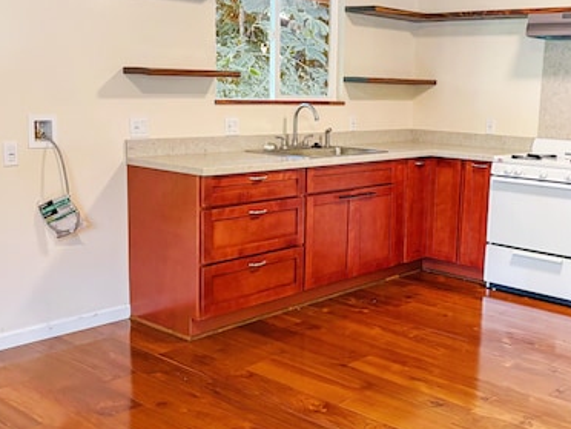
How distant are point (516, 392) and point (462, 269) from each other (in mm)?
1983

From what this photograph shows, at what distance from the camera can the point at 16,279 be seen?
3.72 meters

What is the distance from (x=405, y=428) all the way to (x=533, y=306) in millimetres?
1926

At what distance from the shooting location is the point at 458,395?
3137 mm

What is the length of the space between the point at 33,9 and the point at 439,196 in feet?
9.25

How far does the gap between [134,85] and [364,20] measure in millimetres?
1970

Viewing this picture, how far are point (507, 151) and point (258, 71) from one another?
1.87 meters

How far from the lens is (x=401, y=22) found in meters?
5.56

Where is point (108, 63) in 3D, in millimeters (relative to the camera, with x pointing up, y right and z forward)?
(770, -899, 3892)

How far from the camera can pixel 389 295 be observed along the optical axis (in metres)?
4.69

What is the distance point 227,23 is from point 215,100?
1.65ft

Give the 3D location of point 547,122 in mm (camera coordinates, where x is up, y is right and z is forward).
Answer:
(637, 1807, 4957)

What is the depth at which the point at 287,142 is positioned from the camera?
15.7 feet

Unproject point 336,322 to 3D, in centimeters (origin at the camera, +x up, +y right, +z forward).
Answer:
(-60, 29, 416)

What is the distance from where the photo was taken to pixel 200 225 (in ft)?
12.3

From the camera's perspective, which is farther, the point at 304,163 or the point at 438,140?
the point at 438,140

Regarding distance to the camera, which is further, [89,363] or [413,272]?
[413,272]

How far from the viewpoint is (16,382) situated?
333 cm

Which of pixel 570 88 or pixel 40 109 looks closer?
pixel 40 109

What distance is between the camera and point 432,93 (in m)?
5.64

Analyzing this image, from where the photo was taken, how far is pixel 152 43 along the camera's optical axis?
406 centimetres

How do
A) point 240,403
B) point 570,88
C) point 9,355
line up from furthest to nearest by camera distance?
point 570,88 > point 9,355 > point 240,403

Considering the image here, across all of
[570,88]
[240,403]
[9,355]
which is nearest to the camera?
[240,403]
